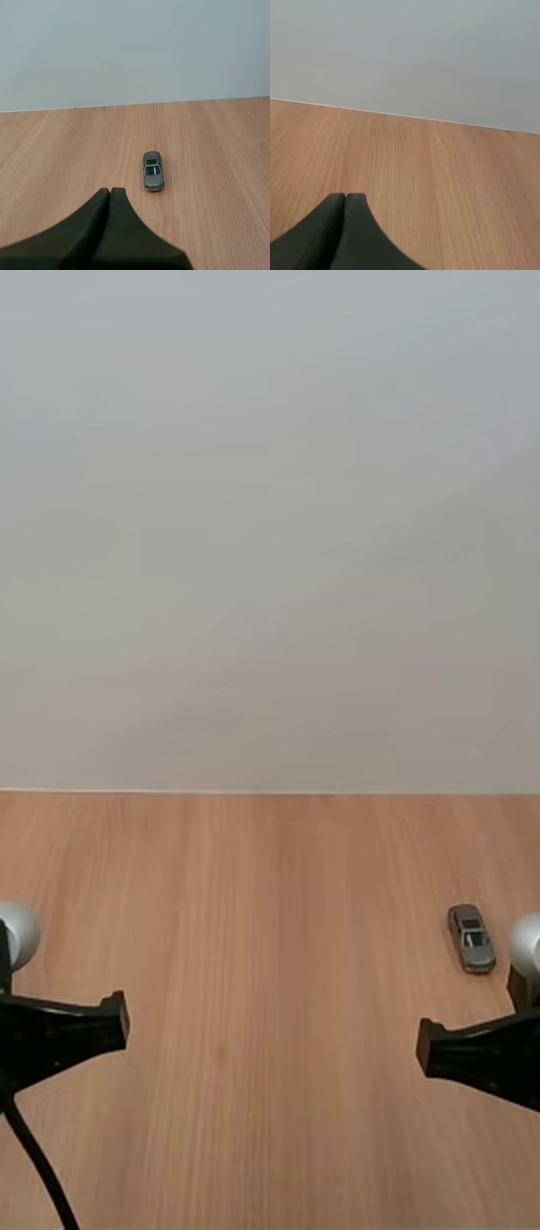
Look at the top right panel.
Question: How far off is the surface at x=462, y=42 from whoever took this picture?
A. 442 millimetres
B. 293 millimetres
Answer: A.

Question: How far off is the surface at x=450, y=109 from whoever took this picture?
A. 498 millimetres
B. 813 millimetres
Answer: A.

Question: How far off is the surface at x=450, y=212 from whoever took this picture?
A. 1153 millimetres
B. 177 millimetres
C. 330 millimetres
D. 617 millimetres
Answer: C.

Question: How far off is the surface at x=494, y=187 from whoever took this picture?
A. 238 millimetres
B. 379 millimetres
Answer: B.

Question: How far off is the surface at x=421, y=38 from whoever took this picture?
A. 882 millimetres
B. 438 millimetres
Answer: B.

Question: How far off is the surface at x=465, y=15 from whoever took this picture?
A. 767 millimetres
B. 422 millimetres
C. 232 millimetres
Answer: B.

